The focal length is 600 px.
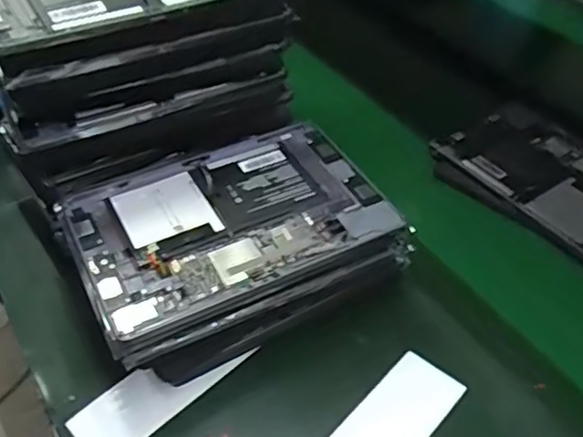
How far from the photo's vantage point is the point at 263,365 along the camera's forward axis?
0.522 meters

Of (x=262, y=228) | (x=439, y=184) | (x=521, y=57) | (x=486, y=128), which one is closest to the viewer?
(x=262, y=228)

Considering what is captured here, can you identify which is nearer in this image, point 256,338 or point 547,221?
point 256,338

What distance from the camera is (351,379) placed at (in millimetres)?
507

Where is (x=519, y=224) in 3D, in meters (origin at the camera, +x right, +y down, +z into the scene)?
(0.246, 0.008, 0.650)

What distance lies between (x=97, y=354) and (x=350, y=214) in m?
0.253

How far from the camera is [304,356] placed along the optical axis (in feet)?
1.727

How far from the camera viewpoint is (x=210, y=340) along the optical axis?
0.476 meters

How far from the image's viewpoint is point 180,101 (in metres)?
0.554

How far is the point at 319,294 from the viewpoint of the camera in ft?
1.689

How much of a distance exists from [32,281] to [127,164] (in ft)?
0.503

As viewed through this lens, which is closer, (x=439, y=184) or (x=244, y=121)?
(x=244, y=121)

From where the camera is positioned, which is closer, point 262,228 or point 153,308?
point 153,308

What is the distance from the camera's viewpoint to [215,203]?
519 millimetres

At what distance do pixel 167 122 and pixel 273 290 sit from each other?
19.3cm

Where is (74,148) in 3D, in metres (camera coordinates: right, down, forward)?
(-0.190, -0.061, 0.522)

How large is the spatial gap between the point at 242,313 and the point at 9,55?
0.261m

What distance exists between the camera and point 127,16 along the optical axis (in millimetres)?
483

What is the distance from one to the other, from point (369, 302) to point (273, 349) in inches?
4.04

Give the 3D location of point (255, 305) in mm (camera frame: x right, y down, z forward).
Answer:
(-29, 69, 470)

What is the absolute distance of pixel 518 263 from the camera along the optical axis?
62.4cm

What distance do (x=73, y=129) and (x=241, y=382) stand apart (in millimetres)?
262

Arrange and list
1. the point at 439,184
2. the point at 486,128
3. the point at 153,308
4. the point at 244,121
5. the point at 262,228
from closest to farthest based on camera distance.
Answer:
the point at 153,308 → the point at 262,228 → the point at 244,121 → the point at 439,184 → the point at 486,128
